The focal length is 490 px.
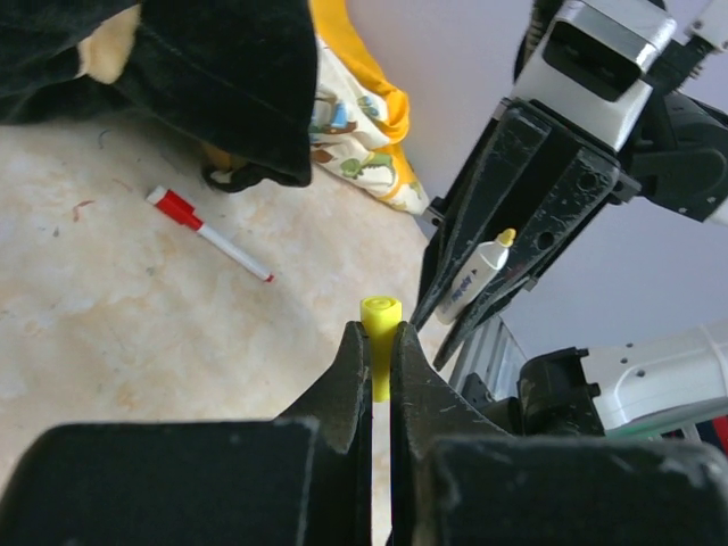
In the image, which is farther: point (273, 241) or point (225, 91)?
point (273, 241)

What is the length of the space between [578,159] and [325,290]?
291 mm

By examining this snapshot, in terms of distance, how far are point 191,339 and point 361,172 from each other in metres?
0.33

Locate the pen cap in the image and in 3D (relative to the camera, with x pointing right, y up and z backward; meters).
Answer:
(380, 324), at (0.005, -0.014, -0.136)

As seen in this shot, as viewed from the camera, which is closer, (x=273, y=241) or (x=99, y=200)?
(x=99, y=200)

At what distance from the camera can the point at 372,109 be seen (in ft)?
1.87

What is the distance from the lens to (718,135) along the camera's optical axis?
278 mm

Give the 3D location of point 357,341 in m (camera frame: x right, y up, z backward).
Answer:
(-0.001, -0.017, -0.125)

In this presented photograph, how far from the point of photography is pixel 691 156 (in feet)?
0.91

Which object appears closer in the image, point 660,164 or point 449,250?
point 449,250

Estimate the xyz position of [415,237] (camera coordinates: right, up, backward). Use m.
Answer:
(0.074, 0.051, -0.699)

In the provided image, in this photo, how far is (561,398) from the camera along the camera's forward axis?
1.457ft

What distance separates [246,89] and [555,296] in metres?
0.61

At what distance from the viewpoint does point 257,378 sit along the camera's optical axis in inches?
13.85

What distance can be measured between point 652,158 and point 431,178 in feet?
1.65

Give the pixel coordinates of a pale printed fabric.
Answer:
(348, 126)

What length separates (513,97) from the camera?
24.1 centimetres

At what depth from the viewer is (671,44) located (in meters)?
0.19

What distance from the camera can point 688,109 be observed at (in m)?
0.29
